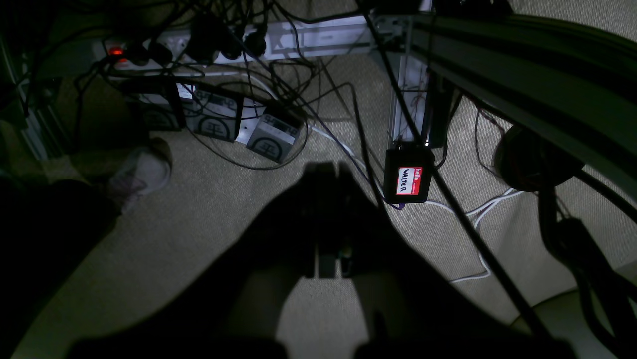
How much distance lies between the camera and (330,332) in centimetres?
104.8

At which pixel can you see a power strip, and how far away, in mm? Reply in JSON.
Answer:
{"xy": [176, 44], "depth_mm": 434}

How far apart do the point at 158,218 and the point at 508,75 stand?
851mm

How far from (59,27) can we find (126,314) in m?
1.012

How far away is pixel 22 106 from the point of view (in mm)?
515

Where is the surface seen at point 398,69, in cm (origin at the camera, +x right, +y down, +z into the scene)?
(13.4, -20.1, 48.3)

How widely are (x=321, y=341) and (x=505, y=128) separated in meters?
0.990

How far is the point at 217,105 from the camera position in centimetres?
56.1

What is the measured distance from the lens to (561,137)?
16.4cm

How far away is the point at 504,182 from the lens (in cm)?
73.3

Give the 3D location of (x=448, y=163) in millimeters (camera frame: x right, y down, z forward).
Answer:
(332, -49, 719)

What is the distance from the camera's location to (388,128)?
0.571 metres

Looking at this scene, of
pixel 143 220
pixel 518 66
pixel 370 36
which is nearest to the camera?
pixel 518 66

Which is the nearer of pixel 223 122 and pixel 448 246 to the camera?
pixel 223 122

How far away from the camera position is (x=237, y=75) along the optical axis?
54.7cm

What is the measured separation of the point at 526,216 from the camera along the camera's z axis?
78.7cm

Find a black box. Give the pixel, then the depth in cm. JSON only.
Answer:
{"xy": [409, 172], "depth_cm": 58.6}

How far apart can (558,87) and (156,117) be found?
2.137 ft
